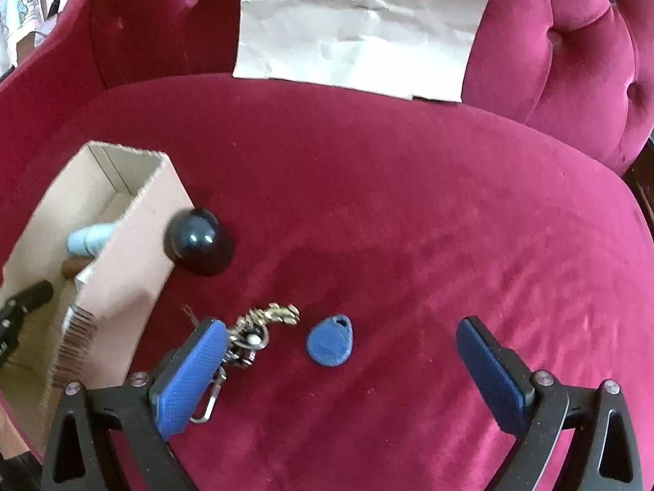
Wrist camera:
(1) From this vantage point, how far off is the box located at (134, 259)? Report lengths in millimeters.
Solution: That's 134 millimeters.
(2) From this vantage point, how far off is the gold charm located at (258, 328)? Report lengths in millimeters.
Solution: That's 161 millimeters.
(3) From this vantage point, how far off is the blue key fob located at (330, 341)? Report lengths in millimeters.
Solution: That's 160 millimeters.
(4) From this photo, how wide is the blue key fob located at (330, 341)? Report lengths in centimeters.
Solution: Close to 2.8 centimeters.
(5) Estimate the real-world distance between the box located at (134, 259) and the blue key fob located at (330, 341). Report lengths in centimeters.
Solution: The distance is about 13.1 centimeters.
